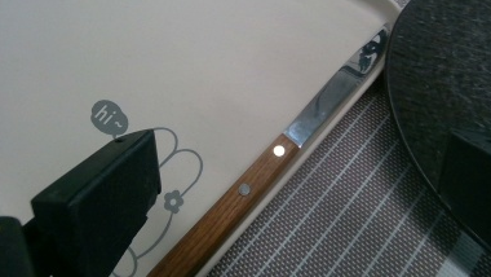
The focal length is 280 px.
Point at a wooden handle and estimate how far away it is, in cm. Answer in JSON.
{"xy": [185, 260], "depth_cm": 13.2}
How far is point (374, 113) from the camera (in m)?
0.171
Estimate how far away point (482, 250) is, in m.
0.137
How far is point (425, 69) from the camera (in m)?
0.161
